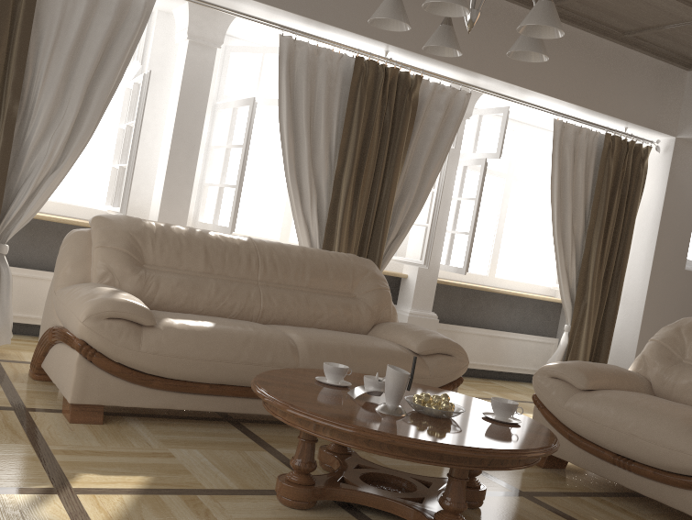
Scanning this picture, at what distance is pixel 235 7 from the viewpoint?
16.7 feet

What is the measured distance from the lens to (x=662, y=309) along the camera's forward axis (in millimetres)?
6985

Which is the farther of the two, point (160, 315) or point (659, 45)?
point (659, 45)

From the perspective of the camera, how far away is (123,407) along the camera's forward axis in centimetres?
384

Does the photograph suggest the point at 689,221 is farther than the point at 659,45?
Yes

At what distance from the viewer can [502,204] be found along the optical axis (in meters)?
7.31

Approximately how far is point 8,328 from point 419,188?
9.60 feet

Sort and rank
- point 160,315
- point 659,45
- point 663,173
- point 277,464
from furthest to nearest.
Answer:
point 663,173
point 659,45
point 160,315
point 277,464

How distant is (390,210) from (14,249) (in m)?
2.51

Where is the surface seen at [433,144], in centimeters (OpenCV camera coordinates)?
(62, -82, 583)

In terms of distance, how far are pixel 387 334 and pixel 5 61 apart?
2583 millimetres

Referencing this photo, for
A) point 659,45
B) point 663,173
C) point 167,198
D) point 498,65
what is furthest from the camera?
point 663,173

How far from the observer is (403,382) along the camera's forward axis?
2.87 metres

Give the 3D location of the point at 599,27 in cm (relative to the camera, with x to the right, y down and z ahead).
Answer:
(189, -174, 615)

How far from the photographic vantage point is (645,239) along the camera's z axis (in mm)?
6957

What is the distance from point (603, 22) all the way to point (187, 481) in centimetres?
476

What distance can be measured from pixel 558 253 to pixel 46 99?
4064 millimetres

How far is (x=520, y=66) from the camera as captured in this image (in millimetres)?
5946

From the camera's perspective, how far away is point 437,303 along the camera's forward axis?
6927 millimetres

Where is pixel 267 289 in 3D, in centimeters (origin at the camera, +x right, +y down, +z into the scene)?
(-43, 16, 441)

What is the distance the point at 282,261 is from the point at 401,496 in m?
1.86

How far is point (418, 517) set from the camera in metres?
2.83

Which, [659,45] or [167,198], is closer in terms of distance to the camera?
[167,198]
